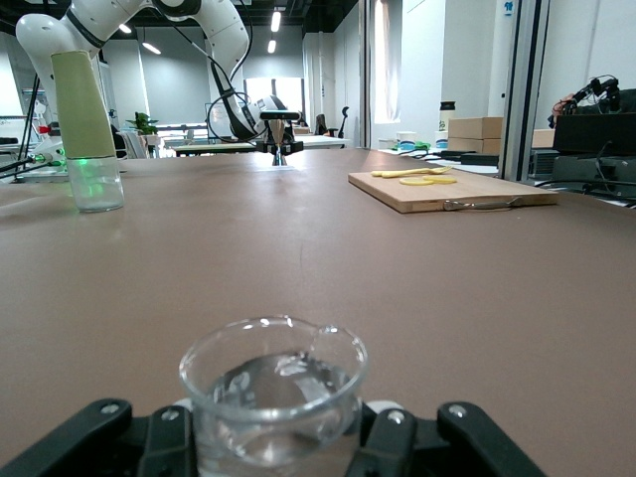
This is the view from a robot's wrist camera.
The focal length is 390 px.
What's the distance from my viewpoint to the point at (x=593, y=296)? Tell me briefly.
The point at (x=593, y=296) is at a depth of 262 millimetres.
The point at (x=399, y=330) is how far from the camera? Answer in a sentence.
From the look of it, the point at (x=399, y=330) is 228 millimetres from the camera.
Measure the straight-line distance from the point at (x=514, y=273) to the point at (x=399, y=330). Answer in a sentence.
The distance of the point at (x=514, y=273) from the point at (x=399, y=330) is about 135 millimetres.
